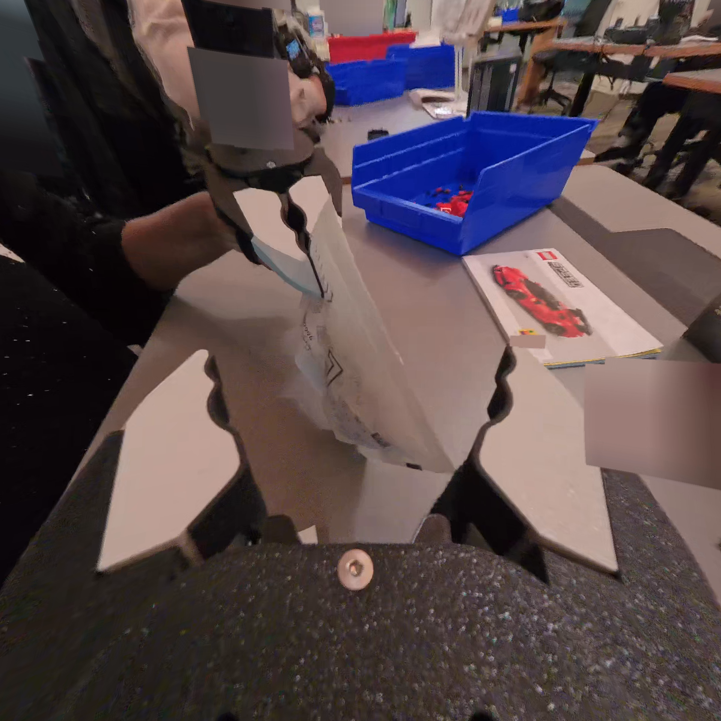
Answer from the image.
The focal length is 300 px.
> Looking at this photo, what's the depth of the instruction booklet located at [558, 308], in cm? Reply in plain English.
The depth is 33.0 cm.
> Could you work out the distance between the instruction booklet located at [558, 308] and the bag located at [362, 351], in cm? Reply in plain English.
I'd say 28.3 cm.
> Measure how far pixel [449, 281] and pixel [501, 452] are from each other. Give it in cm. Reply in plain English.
About 33.8 cm apart.
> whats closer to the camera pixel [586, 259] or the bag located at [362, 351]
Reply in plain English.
The nearer one is the bag located at [362, 351].
